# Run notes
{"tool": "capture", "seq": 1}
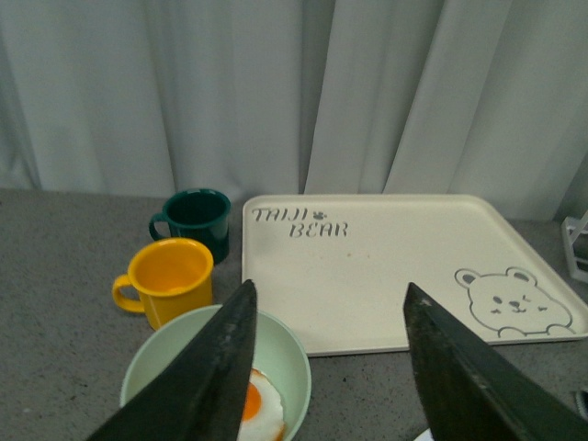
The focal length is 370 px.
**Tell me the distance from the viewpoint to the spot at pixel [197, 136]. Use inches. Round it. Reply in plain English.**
The camera is separated from the spot at pixel [197, 136] by 20 inches.

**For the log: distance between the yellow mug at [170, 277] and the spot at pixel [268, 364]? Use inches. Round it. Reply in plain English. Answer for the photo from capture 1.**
The spot at pixel [268, 364] lies at a distance from the yellow mug at [170, 277] of about 5 inches.

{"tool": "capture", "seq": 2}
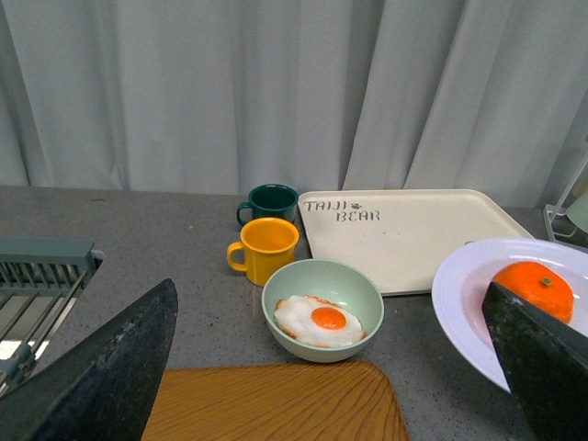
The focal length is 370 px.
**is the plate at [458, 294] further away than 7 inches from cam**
Yes

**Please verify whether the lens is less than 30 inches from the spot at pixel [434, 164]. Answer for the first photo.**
Yes

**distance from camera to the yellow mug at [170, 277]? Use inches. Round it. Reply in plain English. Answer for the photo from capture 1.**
The camera sees the yellow mug at [170, 277] at a depth of 15 inches.

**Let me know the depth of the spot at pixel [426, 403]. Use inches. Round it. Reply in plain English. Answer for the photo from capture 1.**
Along the camera's viewing axis, the spot at pixel [426, 403] is 3 inches out.

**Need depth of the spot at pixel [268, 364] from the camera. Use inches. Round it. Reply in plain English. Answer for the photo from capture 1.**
Looking through the camera, the spot at pixel [268, 364] is about 12 inches away.

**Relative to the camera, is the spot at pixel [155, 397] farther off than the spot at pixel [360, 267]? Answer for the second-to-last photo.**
No

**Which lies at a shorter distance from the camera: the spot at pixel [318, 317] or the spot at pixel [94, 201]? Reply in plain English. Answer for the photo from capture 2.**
From the camera's viewpoint, the closer of the spot at pixel [318, 317] and the spot at pixel [94, 201] is the spot at pixel [318, 317].

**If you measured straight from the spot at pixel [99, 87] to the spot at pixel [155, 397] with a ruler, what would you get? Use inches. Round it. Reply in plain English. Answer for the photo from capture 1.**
Between the spot at pixel [99, 87] and the spot at pixel [155, 397], the distance is 20 inches.

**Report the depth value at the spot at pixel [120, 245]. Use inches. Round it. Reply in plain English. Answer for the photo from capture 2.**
The spot at pixel [120, 245] has a depth from the camera of 22 inches.

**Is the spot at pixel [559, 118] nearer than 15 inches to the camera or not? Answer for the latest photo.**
No

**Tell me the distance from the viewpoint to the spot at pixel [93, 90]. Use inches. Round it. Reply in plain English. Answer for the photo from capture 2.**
The photo places the spot at pixel [93, 90] at a depth of 23 inches.

